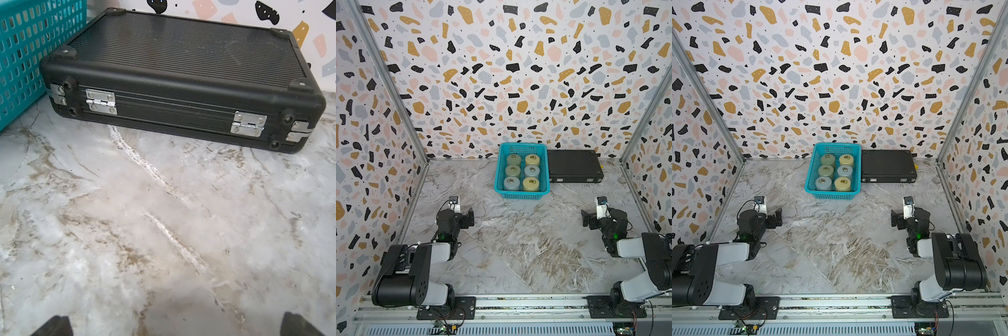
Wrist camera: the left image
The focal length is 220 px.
lateral move to align with the flat black case located at x=184, y=69 - 0.005 m to the right.
depth at the flat black case located at x=184, y=69 - 0.239 m.
the flat black case located at x=184, y=69 up/down offset (gripper frame) - 0.096 m up.
